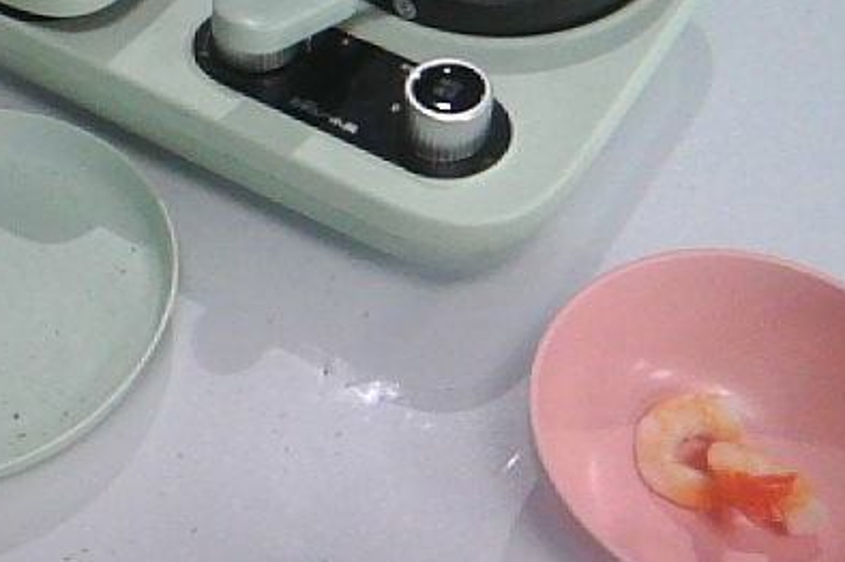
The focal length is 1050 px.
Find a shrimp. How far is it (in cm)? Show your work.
Pixel: (676, 432)
Opposite edges: (689, 393), (689, 507)
Apparent size = 507 − 393 = 114 px
Real size ≈ 4.2 cm
Distance from the camera = focal length × real size ÷ apparent size = 1050 × 4.2 ÷ 114 = 38.7 cm
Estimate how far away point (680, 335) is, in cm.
37.9
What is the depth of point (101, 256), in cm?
43.8
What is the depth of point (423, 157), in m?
0.388
